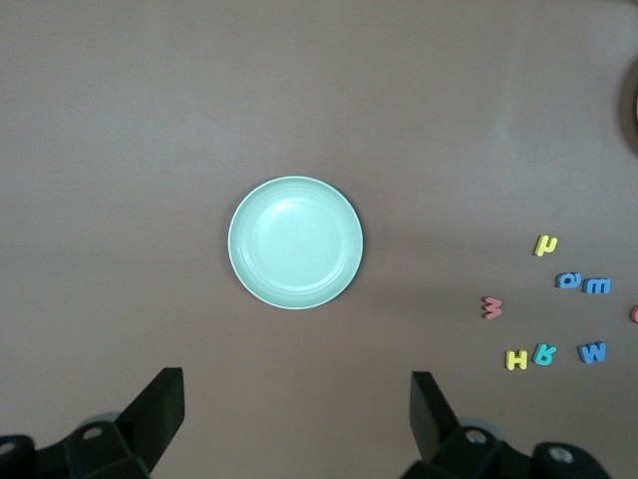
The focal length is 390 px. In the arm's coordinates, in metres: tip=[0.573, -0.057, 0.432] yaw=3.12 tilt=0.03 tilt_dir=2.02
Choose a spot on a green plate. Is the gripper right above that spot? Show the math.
Green plate: at (296, 242)
Where the gripper would land: (311, 252)
Error right in the picture ≈ -0.023 m
Error up in the picture ≈ 0.015 m
Picture right, in the arm's axes = (cos(yaw), sin(yaw)) = (cos(3.12), sin(3.12)) = (-1.000, 0.022)
Picture up, in the arm's axes = (-sin(yaw), cos(yaw)) = (-0.022, -1.000)
Move = error right * picture right + error up * picture up = -0.023 * (-1.000, 0.022) + 0.015 * (-0.022, -1.000) = (0.023, -0.016) m
Target = tip + move = (0.573, -0.057) + (0.023, -0.016) = (0.596, -0.073) m
Distance to move = sqrt(0.023^2 + (-0.016)^2) = 0.028 m
Lined up (within 0.02 m)? 0.028 >= 0.02, so no
